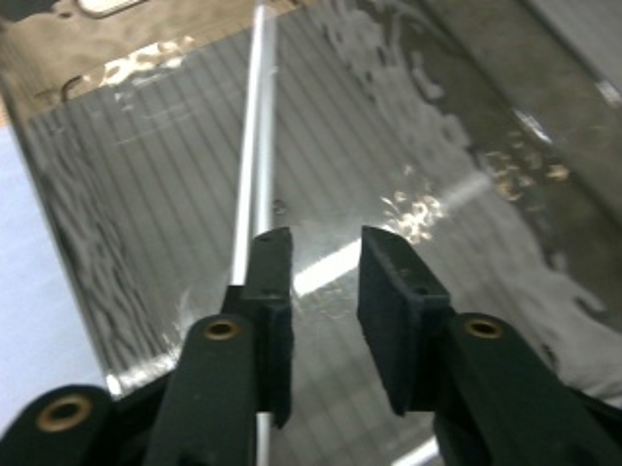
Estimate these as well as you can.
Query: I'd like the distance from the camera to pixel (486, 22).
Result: 0.179 metres
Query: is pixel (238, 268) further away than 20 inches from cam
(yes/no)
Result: no
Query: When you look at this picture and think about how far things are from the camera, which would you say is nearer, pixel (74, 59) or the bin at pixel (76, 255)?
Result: the bin at pixel (76, 255)
